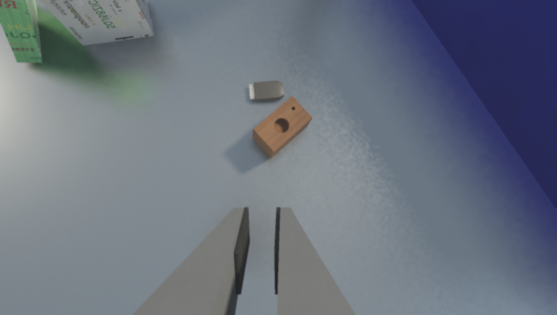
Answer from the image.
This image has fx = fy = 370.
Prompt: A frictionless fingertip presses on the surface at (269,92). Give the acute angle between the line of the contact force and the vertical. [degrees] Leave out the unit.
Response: 0

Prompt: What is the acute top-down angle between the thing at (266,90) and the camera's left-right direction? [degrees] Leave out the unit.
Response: 6

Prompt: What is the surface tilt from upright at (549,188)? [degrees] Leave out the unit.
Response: 0

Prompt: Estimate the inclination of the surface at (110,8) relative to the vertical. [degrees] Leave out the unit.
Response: 0

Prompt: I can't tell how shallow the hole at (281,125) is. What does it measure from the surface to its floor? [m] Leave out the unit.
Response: 0.01

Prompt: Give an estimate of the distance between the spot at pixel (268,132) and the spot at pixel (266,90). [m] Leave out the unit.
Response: 0.07

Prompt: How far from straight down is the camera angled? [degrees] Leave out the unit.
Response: 10

